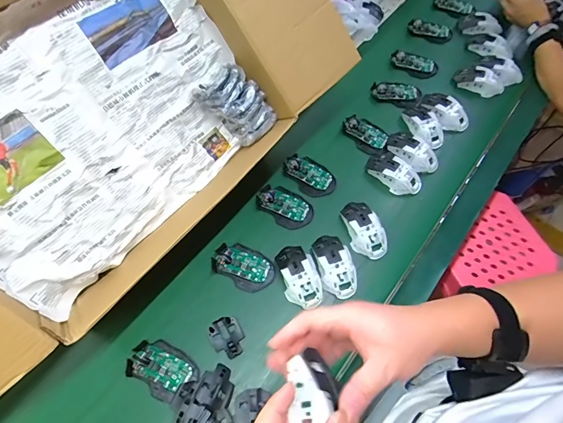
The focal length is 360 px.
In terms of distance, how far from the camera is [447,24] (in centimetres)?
94.5

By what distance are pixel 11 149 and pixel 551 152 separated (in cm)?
130.2

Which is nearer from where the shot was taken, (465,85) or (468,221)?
(468,221)

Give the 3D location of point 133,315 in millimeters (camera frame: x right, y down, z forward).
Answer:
(-268, 188, 645)

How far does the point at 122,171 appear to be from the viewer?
22.59 inches

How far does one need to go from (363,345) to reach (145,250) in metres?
0.40

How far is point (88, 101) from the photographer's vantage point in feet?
1.77

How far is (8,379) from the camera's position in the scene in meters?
0.44

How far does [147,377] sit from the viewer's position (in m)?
0.56

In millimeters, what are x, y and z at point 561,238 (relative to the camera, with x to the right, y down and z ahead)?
(1124, 109, 1435)

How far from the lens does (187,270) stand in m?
0.66

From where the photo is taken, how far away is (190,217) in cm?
58.3

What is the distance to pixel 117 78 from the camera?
0.56 m

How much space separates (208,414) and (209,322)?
14.0 centimetres

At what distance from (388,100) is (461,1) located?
44.4 cm

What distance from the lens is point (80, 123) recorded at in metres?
0.53

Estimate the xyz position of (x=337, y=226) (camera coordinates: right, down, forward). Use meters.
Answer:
(0.108, 0.030, 0.688)

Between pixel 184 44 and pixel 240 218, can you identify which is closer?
pixel 184 44

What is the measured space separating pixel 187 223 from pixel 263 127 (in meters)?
0.22

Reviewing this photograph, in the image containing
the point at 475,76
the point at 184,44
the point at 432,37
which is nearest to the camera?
the point at 184,44

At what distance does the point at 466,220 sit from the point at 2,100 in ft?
2.59

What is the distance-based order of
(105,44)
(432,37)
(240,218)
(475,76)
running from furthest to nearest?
(432,37) > (475,76) > (240,218) > (105,44)
